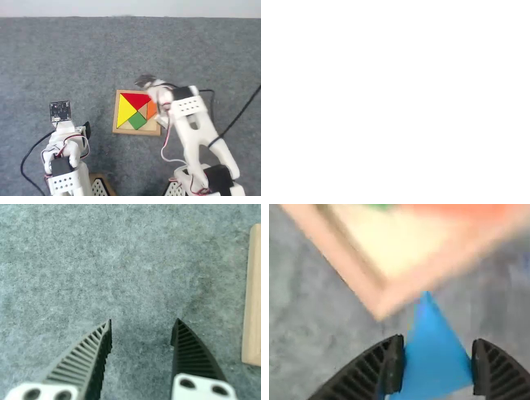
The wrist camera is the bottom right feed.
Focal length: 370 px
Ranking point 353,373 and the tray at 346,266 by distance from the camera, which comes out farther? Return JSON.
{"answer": "tray at 346,266"}
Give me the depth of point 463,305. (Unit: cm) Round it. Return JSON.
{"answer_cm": 17}
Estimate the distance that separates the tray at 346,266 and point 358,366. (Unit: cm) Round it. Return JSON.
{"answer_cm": 6}
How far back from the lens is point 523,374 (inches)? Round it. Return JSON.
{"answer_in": 4}
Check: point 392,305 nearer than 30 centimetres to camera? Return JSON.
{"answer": true}
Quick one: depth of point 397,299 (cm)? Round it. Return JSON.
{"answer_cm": 16}
